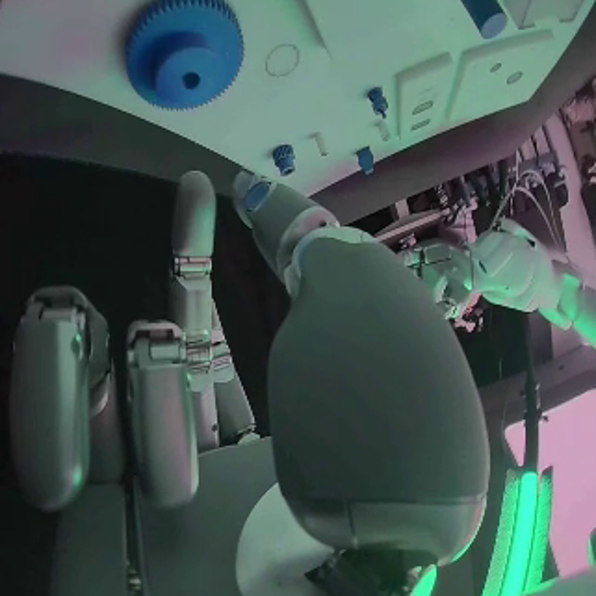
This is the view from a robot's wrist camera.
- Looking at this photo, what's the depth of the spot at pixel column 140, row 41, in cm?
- Maybe 7.4 centimetres.
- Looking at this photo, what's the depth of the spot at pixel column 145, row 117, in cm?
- Maybe 12.9 centimetres.
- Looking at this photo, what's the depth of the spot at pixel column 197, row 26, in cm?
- Maybe 8.2 centimetres.
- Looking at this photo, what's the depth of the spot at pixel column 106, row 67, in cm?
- Maybe 8.2 centimetres.
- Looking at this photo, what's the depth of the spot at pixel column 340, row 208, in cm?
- Maybe 55.4 centimetres.
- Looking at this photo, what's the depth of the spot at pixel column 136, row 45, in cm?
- Maybe 7.5 centimetres.
